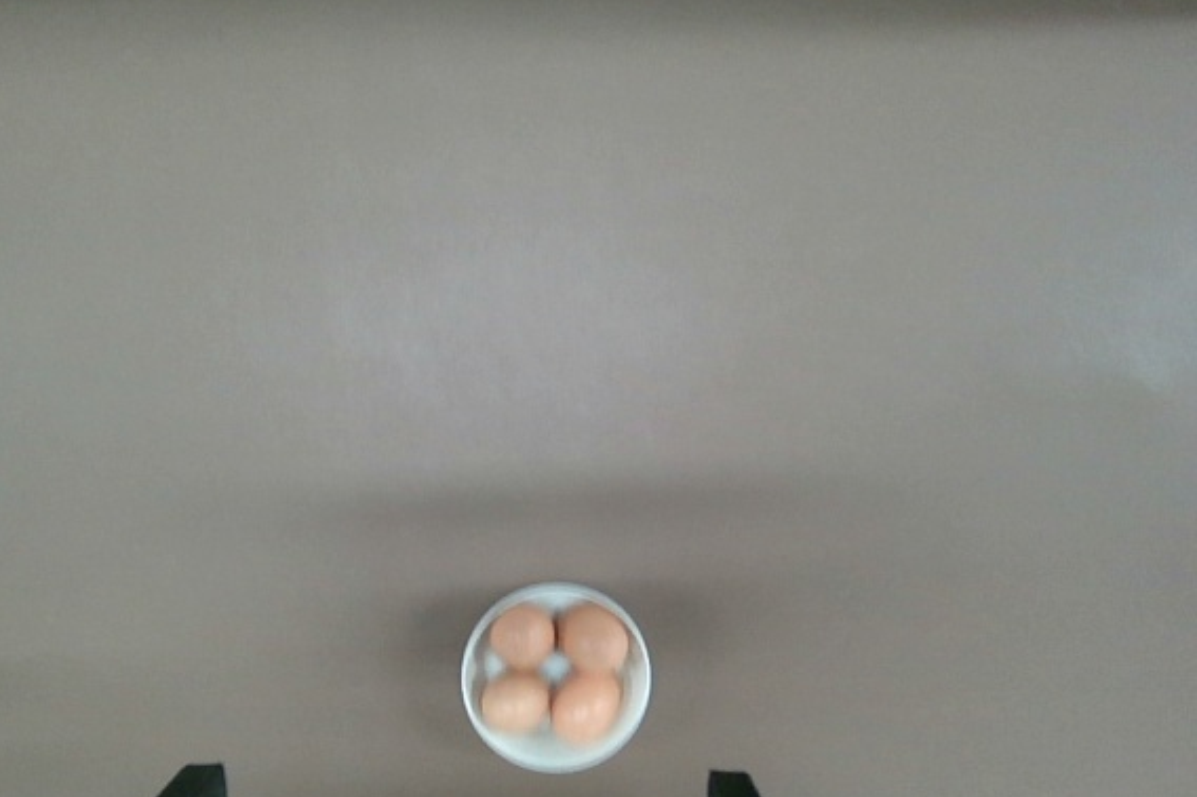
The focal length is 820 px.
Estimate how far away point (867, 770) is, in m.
0.584
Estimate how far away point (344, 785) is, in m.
0.573
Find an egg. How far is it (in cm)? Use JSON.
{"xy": [595, 639], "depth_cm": 51.3}
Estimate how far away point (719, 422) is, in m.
0.550
